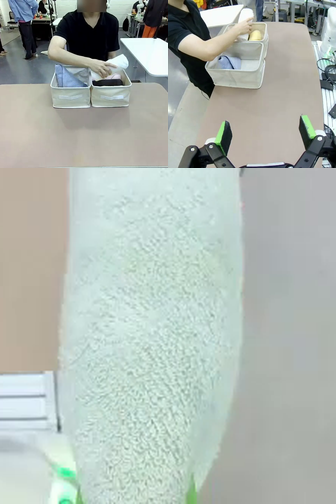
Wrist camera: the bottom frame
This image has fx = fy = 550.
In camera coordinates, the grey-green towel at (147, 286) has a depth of 12.9 cm.
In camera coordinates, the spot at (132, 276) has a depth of 12.9 cm.
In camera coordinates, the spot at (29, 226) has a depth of 48.1 cm.
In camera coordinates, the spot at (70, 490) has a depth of 66.6 cm.
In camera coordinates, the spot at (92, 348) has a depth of 12.6 cm.
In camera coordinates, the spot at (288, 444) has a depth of 156.3 cm.
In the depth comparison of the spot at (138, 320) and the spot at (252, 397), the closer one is the spot at (138, 320).
